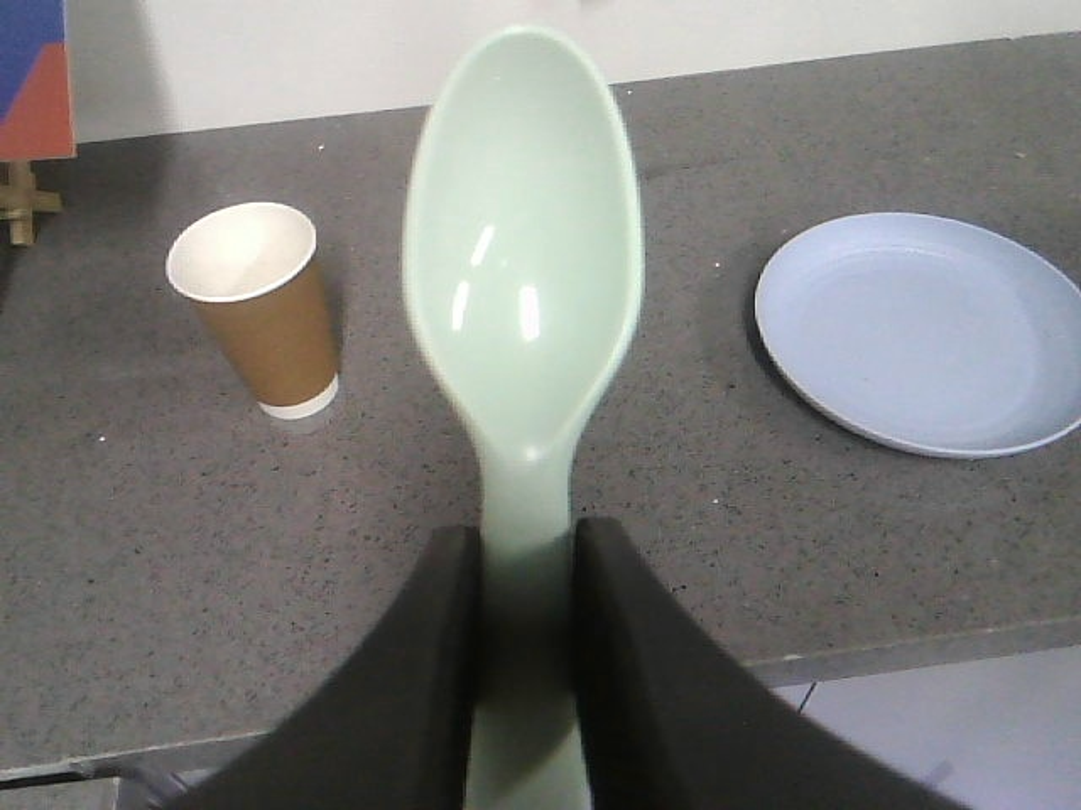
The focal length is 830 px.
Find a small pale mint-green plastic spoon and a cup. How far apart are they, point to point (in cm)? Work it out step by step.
Small pale mint-green plastic spoon: at (524, 220), depth ~ 14.5 cm
Cup: at (242, 262), depth ~ 55.2 cm
Gap in the image plane ~ 18.9 cm
Depth gap = 55.2 - 14.5 = 40.7 cm
Straight-line distance = sqrt(gap in the image plane**2 + depth gap**2) = sqrt(18.9**2 + 40.7**2) = 44.9 cm
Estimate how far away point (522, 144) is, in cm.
14.7
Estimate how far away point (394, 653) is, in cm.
8.3
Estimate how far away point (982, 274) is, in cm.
61.7
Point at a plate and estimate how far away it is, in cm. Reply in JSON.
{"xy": [924, 329], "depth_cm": 59.3}
